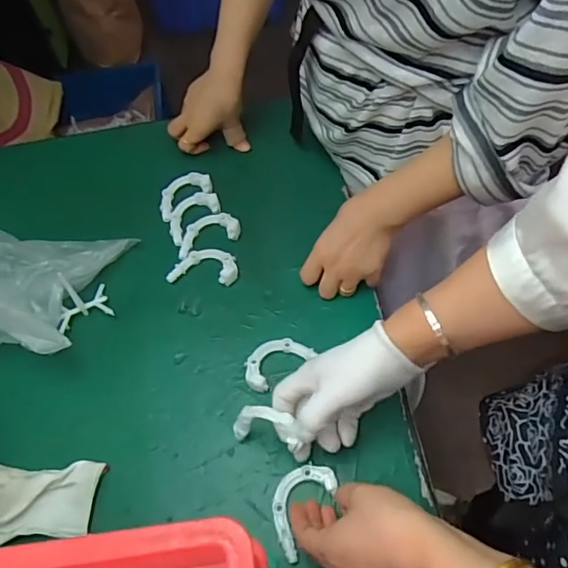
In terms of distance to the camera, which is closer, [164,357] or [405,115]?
[405,115]

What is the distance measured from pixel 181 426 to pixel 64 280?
208mm

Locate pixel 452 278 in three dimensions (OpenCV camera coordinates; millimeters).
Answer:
(133, -4, 415)

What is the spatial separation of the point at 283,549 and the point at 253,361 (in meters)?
0.184

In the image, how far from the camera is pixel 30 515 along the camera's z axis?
49.2 cm

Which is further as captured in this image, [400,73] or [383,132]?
[383,132]

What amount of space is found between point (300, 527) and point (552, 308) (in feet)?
0.903

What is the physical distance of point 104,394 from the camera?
56.2 cm

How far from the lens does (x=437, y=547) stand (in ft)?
1.136

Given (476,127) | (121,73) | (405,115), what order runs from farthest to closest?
(121,73) → (405,115) → (476,127)

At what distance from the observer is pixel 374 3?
17.42 inches

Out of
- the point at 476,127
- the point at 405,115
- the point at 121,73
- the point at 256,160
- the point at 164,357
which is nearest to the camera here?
the point at 476,127

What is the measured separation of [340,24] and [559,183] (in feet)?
0.859

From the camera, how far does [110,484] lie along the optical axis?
1.692 ft

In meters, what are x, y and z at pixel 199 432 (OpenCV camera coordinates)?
(-0.087, 0.153, 0.539)

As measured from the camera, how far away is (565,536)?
35.2cm

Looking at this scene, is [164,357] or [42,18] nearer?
[164,357]

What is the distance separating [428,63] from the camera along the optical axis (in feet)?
1.521

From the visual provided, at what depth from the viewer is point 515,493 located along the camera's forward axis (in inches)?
19.00

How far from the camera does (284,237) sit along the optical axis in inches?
26.08

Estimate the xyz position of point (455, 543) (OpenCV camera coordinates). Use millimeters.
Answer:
(113, 172, 346)

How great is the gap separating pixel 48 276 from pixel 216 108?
0.948ft

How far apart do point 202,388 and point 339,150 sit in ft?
1.051
